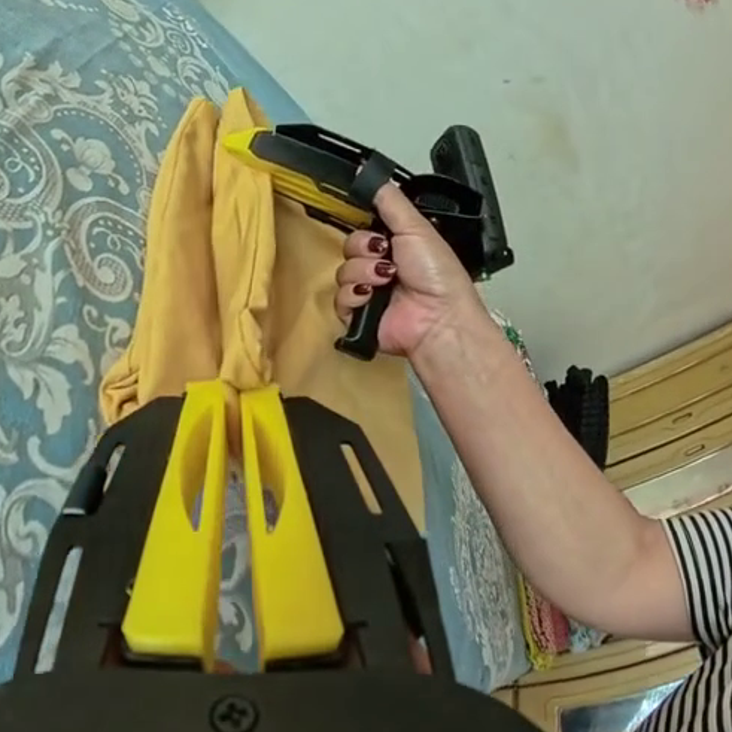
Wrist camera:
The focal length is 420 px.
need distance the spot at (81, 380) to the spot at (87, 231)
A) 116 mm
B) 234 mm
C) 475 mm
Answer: A
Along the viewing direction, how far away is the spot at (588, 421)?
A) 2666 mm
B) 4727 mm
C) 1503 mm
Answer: C
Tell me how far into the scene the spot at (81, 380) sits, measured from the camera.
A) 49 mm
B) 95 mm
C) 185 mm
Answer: C
